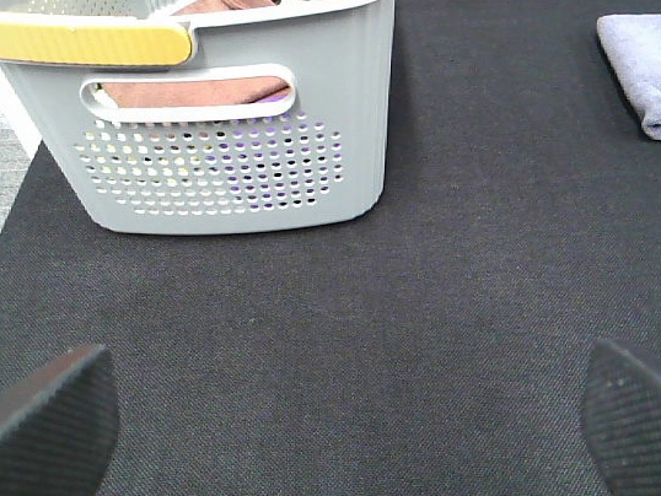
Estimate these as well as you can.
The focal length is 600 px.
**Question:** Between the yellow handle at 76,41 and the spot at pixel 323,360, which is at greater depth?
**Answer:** spot at pixel 323,360

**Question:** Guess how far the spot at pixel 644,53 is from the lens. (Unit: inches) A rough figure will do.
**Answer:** 20

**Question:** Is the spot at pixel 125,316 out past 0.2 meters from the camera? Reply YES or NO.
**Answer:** YES

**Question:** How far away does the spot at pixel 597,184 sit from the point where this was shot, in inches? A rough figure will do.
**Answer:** 18

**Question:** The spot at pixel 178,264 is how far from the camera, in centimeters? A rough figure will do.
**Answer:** 44

